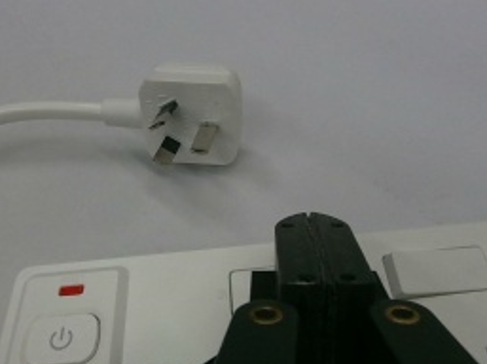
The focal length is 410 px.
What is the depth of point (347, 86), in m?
0.203
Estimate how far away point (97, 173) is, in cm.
17.2
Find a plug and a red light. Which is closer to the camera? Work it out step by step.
Plug: pixel (190, 93), depth ≈ 14.9 cm
Red light: pixel (69, 291), depth ≈ 11.3 cm
Depths: 11.3 < 14.9
Answer: red light
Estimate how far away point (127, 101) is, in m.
0.159
